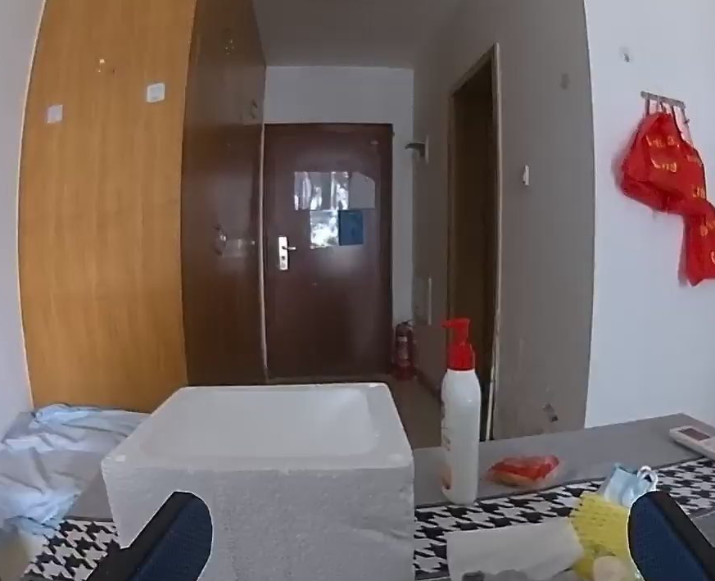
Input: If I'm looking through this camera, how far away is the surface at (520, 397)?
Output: 2.04m
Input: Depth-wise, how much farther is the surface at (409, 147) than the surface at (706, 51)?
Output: 2.35m
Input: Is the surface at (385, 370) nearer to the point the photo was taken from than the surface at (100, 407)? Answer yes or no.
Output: no
